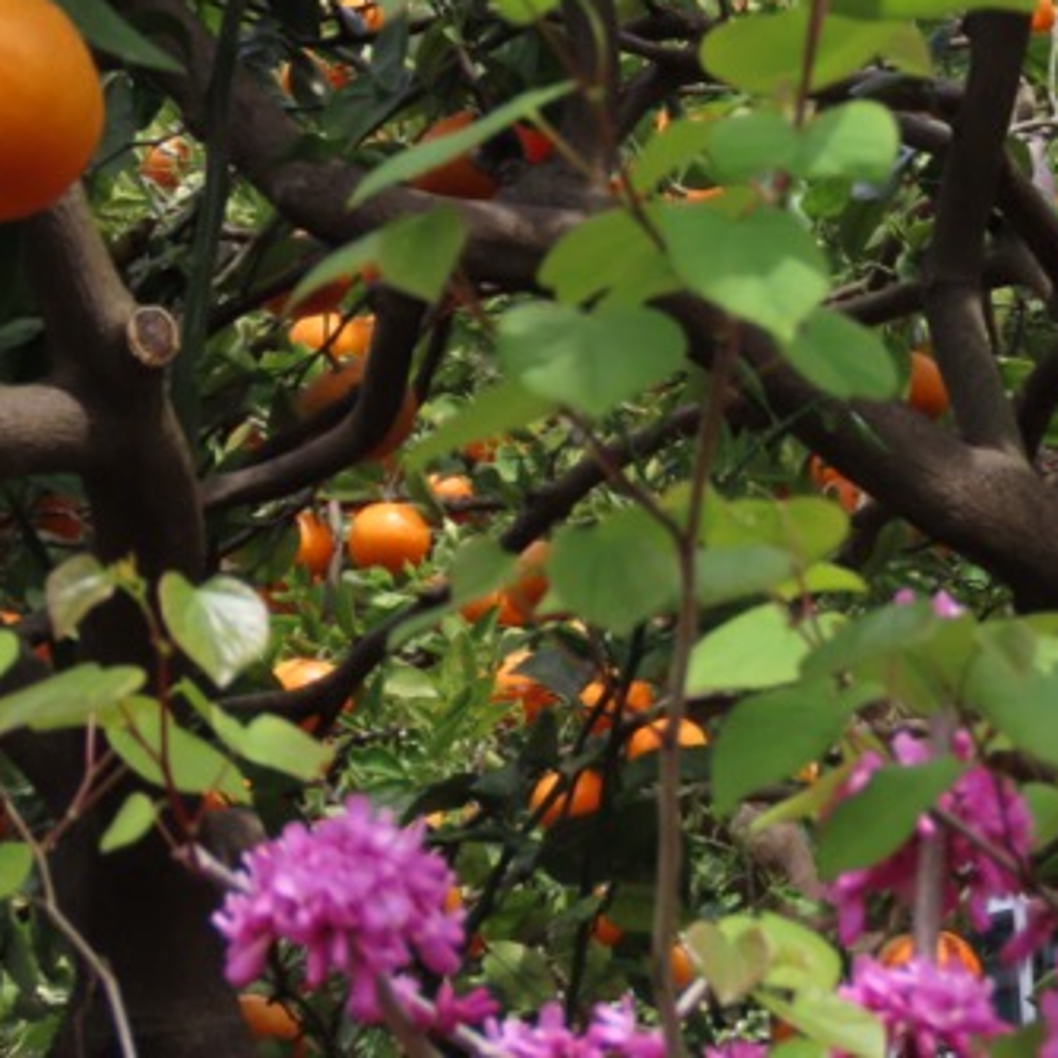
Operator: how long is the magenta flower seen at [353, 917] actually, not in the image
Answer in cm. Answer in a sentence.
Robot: Lengthwise, the magenta flower seen at [353, 917] comes in at around 6.9 cm.
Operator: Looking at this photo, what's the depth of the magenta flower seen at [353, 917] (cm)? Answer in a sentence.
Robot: The magenta flower seen at [353, 917] appears at a camera distance of 111.8 cm.
